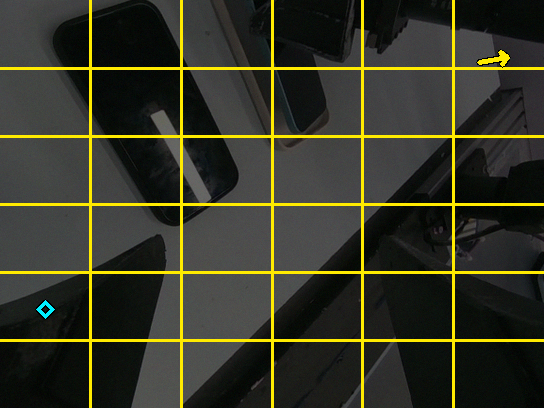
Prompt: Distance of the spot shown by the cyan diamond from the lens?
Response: Around 0.079 m.

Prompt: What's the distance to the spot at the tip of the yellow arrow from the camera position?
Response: Around 0.677 m.

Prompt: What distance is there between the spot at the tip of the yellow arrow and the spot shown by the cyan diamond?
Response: Around 0.828 m.

